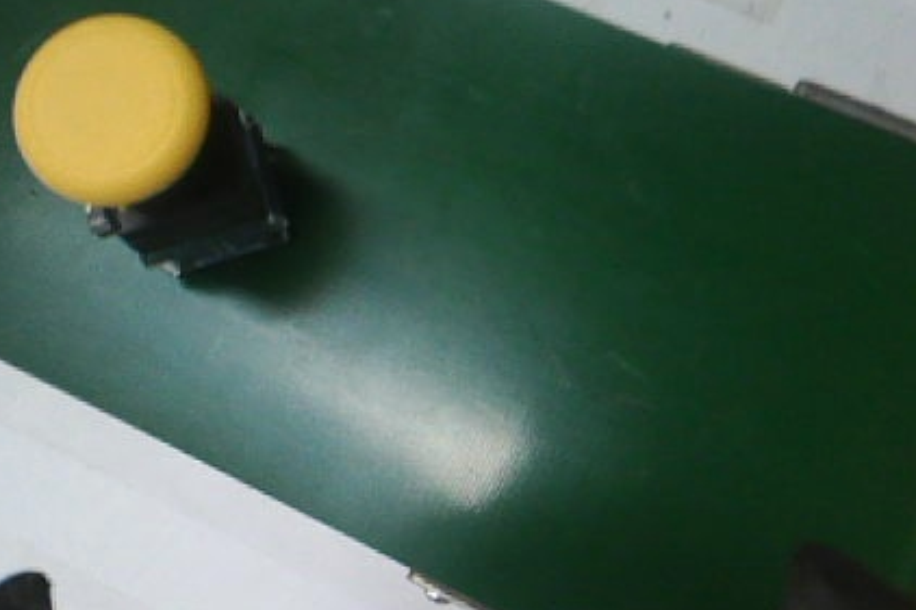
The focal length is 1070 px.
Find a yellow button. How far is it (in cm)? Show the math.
Location: (109, 109)
Edges: (14, 110), (209, 110)
Span in pixels = 209 - 14 = 195 px
Physical span ≈ 3.8 cm
Depth = focal length × physical span / span in pixels = 1070 × 3.8 / 195 = 20.9 cm
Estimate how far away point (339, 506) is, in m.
0.257
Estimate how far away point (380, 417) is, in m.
0.259
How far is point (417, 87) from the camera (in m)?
0.270
